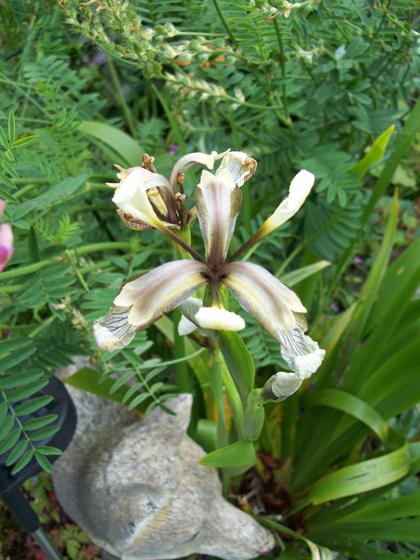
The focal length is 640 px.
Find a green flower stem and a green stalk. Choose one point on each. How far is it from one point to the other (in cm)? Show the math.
Green flower stem: pixel (229, 388), depth ≈ 25.3 cm
Green stalk: pixel (282, 66), depth ≈ 31.8 cm
Gap in the image plane ≈ 15.1 cm
Depth gap = 31.8 − 25.3 = 6.5 cm
Total distance = √(gap in the image plane² + depth gap²) = √(15.1² + 6.5²) = 16.4 cm
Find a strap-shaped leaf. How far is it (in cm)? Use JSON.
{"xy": [364, 474], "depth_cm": 31.7}
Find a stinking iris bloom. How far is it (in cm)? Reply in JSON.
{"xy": [213, 266], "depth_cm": 22.4}
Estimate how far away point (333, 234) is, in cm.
36.9
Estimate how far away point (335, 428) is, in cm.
36.1
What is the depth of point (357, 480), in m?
0.317
